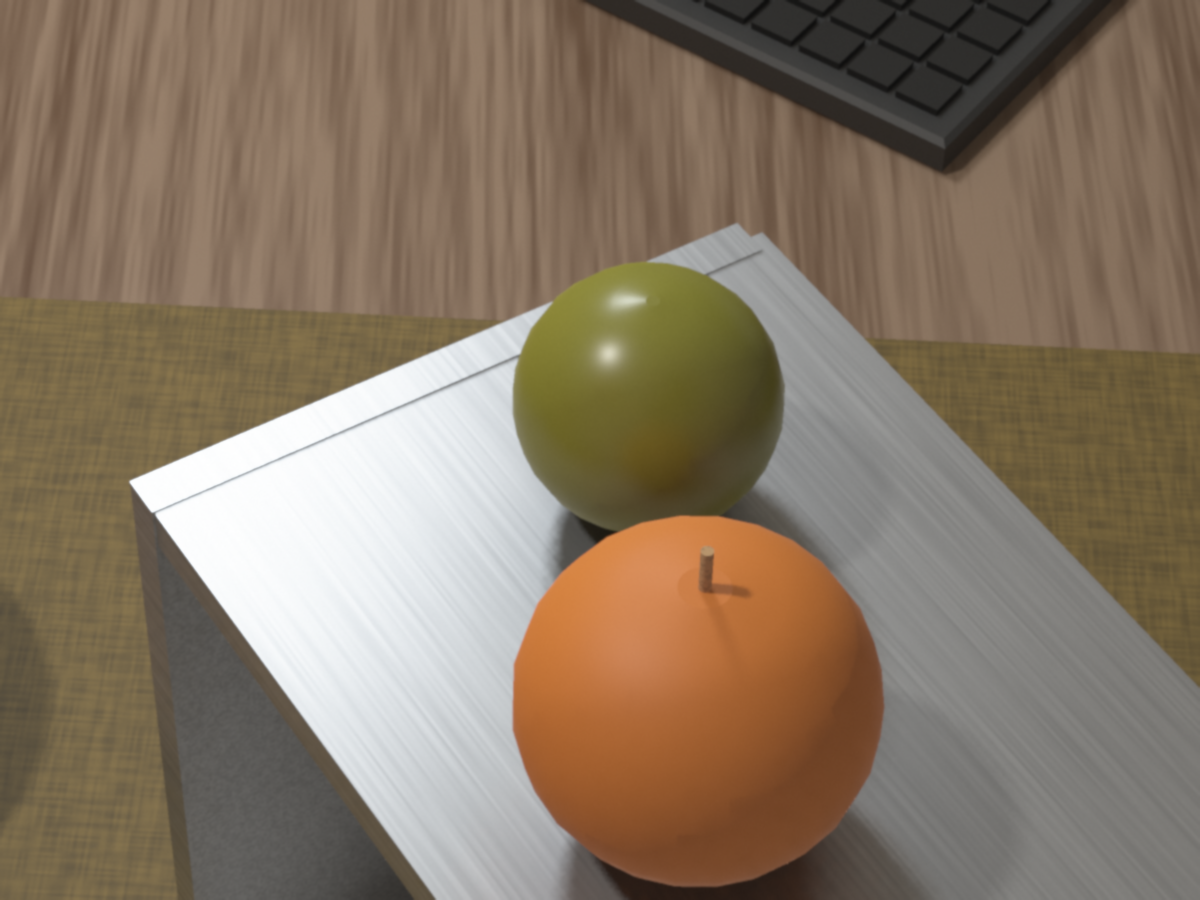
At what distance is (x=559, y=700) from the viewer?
62.9 centimetres

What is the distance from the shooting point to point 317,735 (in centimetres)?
68.7

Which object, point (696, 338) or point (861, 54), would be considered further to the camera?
point (861, 54)

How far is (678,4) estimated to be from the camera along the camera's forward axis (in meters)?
1.15

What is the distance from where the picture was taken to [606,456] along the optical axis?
2.260 ft

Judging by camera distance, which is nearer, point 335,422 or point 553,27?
point 335,422

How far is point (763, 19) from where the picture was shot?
1.14m

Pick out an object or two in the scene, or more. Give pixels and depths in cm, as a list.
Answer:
- ball (648, 396): 68.5 cm

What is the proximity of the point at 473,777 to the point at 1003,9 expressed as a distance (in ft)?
1.77

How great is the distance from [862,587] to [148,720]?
0.30 m

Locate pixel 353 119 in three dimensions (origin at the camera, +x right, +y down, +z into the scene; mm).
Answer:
(-81, -109, 1130)

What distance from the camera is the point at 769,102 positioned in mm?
1140

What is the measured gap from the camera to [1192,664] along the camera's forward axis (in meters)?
0.98

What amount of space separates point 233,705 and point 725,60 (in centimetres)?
42.6

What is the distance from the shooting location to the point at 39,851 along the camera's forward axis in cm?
92.2

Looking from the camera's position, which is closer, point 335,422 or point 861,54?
point 335,422

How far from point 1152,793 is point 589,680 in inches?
5.02

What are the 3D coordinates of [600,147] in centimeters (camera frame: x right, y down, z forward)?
(0.0, -9.9, 112.3)
